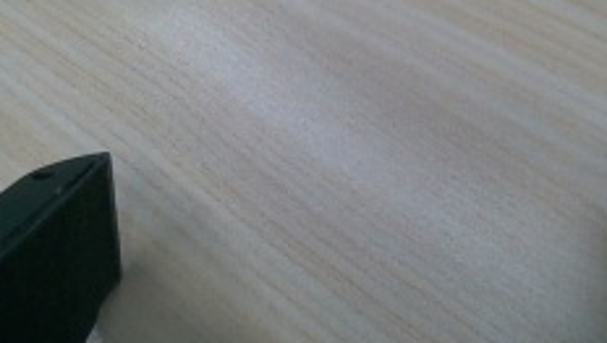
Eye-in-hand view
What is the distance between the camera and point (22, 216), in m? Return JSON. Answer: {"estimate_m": 0.06}
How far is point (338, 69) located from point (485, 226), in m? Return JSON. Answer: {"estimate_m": 0.04}
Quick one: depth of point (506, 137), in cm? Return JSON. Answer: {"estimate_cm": 11}
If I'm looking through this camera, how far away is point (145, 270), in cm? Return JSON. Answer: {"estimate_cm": 10}
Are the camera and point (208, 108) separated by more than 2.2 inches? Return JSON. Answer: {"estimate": true}
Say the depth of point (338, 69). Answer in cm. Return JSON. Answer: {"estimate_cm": 12}
